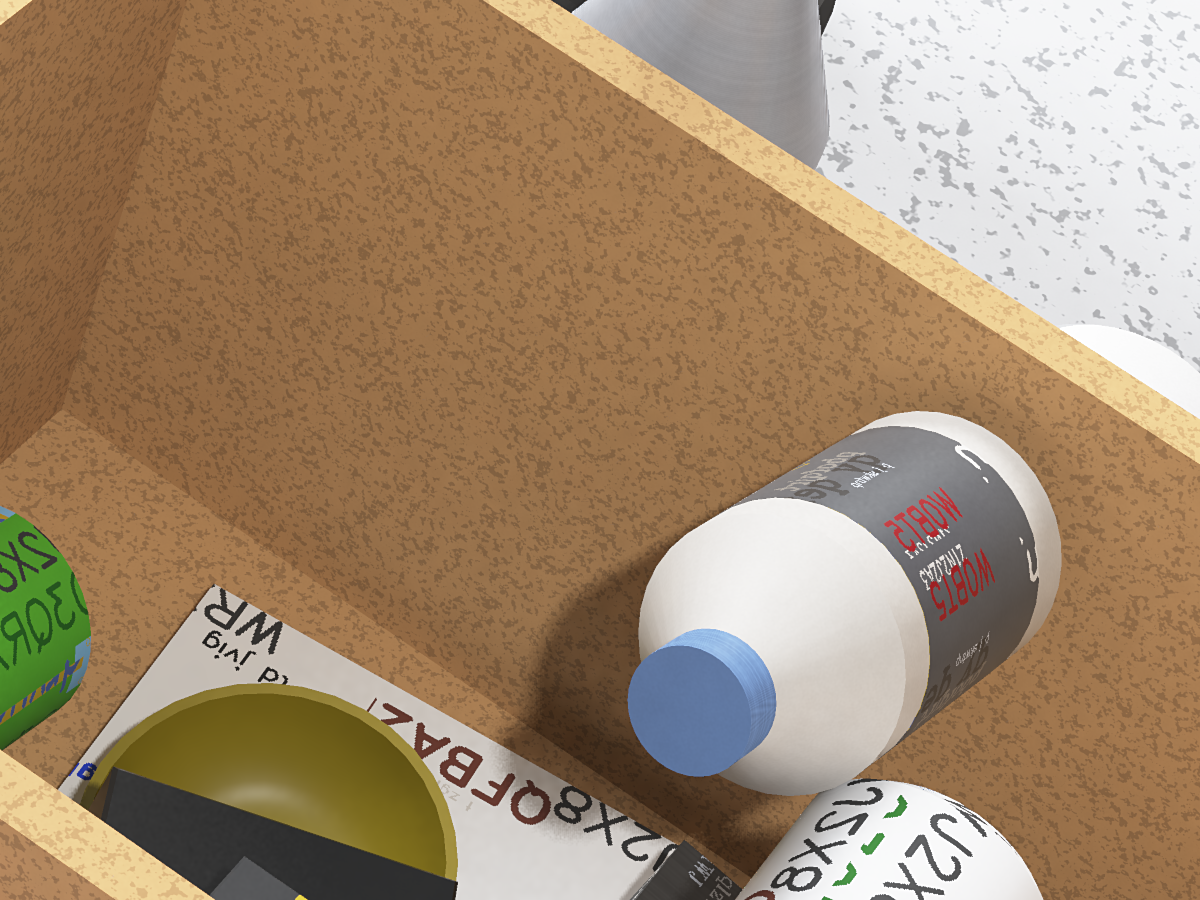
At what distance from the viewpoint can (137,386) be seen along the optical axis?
3.951 ft

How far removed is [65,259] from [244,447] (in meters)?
0.081

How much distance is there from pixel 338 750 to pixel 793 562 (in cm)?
20.4

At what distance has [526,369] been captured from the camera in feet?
3.684

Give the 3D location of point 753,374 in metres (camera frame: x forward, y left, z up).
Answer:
(1.083, -0.039, 0.019)

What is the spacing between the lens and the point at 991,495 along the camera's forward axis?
3.322ft

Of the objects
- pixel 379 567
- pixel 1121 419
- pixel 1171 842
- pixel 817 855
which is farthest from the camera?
pixel 379 567

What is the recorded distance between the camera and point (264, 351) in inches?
46.06

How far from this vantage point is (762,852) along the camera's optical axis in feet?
3.866

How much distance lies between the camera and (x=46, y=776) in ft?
3.733

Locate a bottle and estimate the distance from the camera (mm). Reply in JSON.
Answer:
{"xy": [843, 605], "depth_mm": 949}

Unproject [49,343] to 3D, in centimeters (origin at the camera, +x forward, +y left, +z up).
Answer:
(118.0, 15.2, 2.9)

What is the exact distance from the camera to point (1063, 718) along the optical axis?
1094 mm

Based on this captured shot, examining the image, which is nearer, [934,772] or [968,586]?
[968,586]

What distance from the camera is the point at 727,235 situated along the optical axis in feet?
3.485

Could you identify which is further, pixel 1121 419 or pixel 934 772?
pixel 934 772

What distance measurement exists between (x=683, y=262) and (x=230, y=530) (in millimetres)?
200

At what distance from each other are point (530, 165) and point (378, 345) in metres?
0.088
